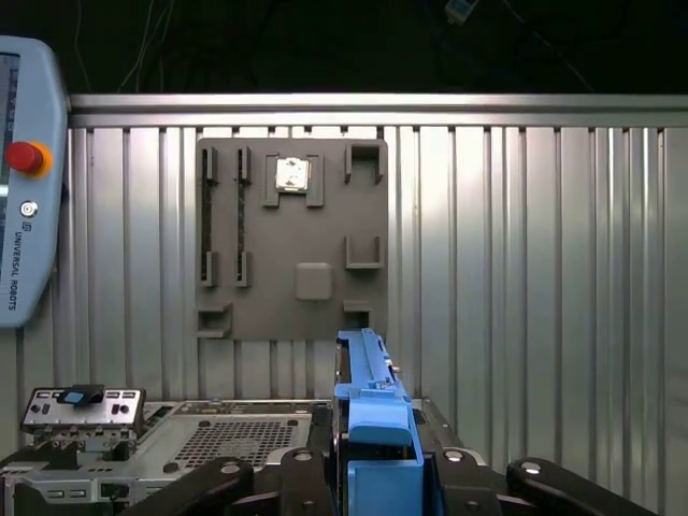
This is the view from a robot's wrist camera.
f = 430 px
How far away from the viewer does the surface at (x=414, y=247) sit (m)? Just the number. 0.47
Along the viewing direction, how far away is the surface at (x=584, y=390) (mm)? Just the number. 478
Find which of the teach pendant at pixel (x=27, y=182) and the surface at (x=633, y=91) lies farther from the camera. surface at (x=633, y=91)
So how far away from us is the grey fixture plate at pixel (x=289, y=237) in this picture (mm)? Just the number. 460
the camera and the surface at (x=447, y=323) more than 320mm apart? yes
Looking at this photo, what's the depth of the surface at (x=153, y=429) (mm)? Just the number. 379
